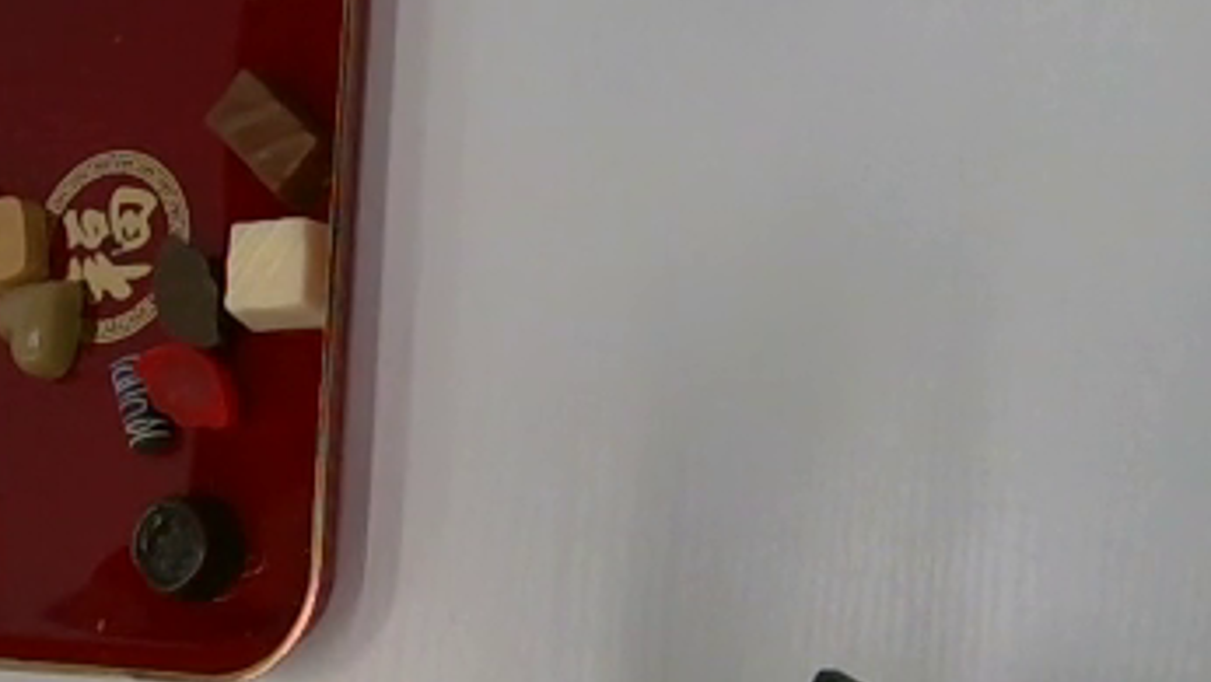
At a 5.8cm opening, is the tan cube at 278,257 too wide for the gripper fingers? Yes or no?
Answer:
No
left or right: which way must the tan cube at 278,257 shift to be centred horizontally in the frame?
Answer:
Right
